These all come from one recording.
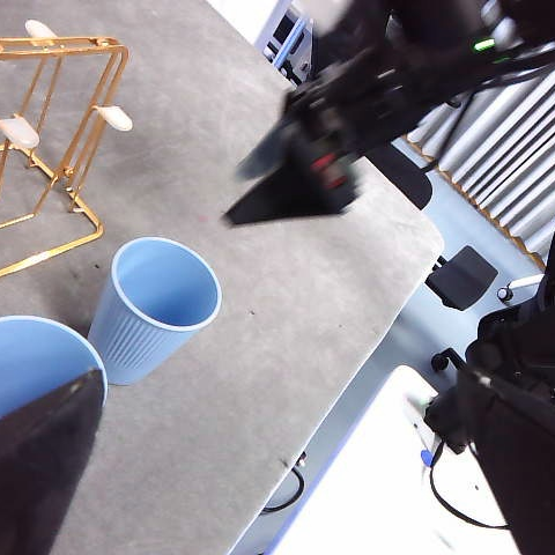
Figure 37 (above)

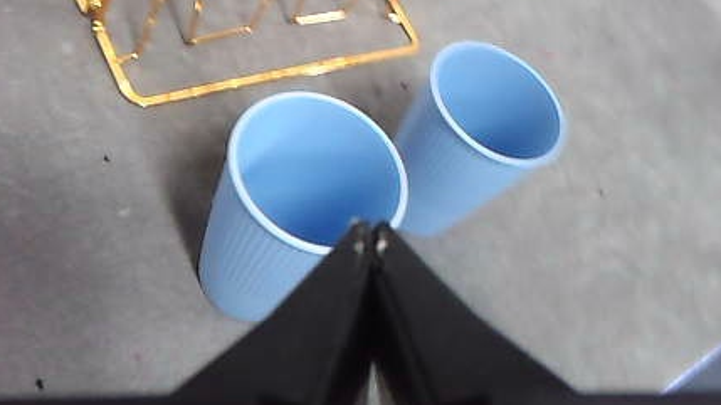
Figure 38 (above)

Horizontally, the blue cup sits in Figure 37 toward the left.
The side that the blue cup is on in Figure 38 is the right.
